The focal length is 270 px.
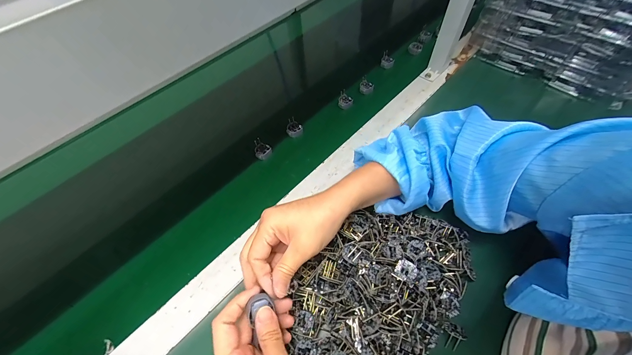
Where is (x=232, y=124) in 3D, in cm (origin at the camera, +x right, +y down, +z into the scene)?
(-27.9, -17.9, 90.2)

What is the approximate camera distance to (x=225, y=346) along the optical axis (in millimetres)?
224

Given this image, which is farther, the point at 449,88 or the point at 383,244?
the point at 449,88

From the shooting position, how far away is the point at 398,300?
30.8 cm

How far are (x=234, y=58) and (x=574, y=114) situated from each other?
0.822 metres

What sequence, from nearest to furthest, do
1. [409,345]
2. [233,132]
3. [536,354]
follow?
[536,354]
[409,345]
[233,132]

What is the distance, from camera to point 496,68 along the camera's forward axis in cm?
54.0

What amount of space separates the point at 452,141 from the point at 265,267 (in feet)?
0.902

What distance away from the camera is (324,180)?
426mm

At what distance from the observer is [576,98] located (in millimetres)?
498

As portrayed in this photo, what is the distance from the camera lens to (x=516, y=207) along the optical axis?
0.990ft

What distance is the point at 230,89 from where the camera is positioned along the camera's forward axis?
83.5 cm

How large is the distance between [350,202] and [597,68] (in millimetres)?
506

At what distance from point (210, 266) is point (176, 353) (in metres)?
0.100

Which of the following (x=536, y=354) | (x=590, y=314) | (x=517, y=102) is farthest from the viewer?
(x=517, y=102)

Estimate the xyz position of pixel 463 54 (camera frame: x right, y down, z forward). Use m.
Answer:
(0.307, -0.258, 0.562)

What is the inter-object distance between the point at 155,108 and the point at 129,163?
19.1 cm

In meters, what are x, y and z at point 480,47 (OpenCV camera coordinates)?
(0.341, -0.270, 0.559)

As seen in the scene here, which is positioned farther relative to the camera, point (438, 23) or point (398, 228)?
point (438, 23)

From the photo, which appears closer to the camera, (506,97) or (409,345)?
(409,345)

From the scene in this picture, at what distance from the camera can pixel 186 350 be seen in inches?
12.18

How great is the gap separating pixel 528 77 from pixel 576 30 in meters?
0.097

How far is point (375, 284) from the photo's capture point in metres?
0.319
